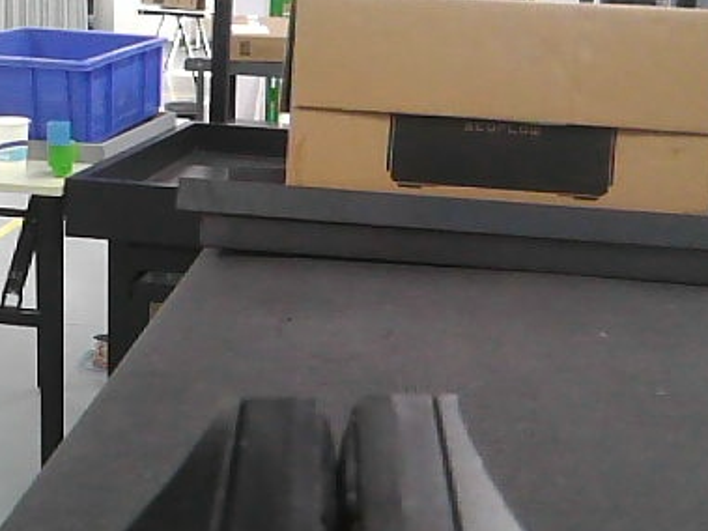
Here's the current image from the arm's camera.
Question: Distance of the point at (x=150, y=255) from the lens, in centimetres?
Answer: Estimated at 161.5cm.

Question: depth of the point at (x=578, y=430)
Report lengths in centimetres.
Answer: 66.5cm.

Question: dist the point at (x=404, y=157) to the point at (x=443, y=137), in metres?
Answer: It comes to 0.051m.

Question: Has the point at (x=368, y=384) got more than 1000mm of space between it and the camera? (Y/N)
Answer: N

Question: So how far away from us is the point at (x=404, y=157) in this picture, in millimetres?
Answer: Somewhere near 1058mm.

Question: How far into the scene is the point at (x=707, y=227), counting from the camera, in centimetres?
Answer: Around 101.6cm.

